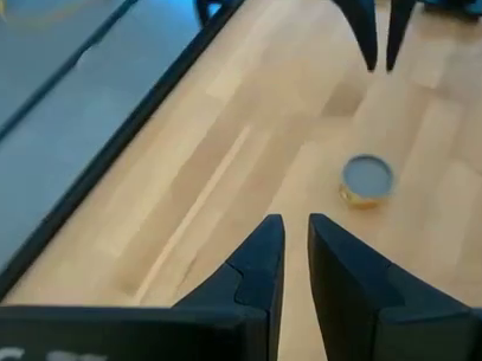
> whats the distance to the yellow can from the gripper fingers
About 413 mm.
